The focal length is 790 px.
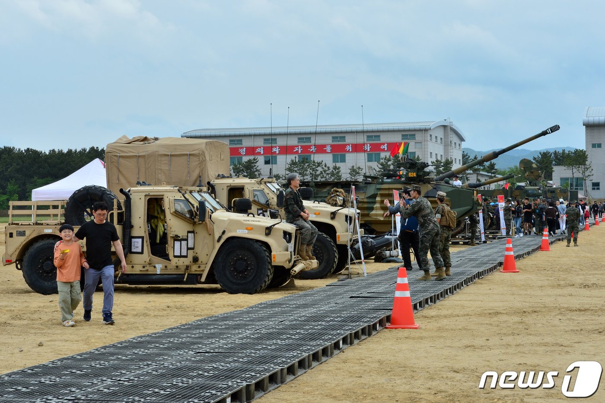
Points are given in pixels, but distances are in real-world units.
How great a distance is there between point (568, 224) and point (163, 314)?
20.8m

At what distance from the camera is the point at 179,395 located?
625cm

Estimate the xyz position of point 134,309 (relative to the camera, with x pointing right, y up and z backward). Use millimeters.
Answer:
(-2653, -1699, -12422)

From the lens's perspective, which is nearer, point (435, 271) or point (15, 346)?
point (15, 346)

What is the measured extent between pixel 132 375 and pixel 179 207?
7441 mm

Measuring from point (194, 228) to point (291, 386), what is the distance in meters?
7.56

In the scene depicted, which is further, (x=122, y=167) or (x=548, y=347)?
(x=122, y=167)

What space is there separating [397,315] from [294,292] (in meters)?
4.30

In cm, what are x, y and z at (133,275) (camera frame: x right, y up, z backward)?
(-306, -134, -1430)

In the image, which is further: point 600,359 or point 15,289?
point 15,289

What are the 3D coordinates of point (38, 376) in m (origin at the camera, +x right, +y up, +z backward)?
(-2.36, -1.56, -7.03)

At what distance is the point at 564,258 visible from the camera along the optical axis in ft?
75.6

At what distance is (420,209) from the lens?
49.1ft

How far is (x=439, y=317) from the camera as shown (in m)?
11.1

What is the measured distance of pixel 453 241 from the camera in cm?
3192

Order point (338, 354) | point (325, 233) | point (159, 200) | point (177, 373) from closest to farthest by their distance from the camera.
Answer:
point (177, 373) → point (338, 354) → point (159, 200) → point (325, 233)

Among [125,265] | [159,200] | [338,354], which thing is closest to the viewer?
[338,354]

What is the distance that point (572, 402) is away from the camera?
6273mm

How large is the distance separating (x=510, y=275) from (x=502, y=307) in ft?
18.6

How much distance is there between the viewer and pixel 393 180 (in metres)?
27.1

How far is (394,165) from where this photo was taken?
29750 mm

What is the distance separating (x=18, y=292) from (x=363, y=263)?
6.91 metres

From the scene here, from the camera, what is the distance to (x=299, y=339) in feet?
28.5
